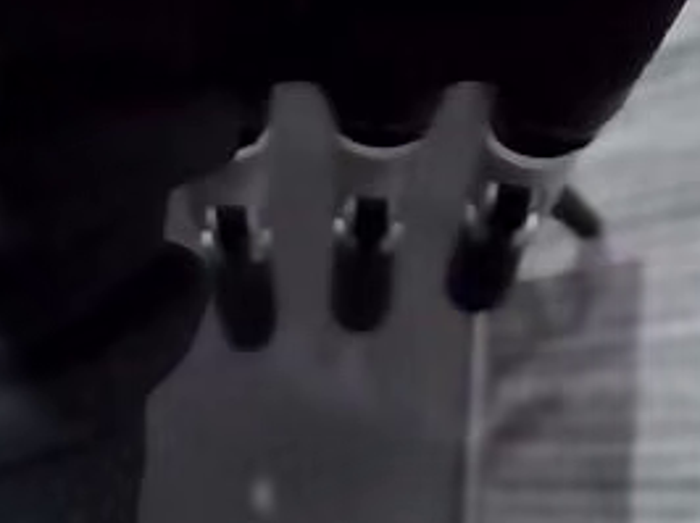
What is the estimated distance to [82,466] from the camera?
65 millimetres

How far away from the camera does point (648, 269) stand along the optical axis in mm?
625

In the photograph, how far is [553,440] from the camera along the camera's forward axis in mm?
638

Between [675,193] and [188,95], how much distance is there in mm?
633

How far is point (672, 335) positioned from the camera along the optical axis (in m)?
0.600

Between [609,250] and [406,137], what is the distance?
0.596 m

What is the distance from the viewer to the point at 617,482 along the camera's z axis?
23.52 inches

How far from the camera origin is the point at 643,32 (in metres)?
0.081

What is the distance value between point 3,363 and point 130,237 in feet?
0.041

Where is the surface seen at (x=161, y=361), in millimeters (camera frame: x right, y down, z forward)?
(-16, 8, 66)

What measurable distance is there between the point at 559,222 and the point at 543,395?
14.4 centimetres

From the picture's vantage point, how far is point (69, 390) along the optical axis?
0.059m

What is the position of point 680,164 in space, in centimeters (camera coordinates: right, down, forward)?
(25.8, -7.4, 63.3)

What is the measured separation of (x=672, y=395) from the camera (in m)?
0.588

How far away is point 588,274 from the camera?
655mm

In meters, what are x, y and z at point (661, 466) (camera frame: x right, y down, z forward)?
(0.241, 0.156, 0.580)

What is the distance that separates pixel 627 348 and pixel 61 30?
62.4 centimetres
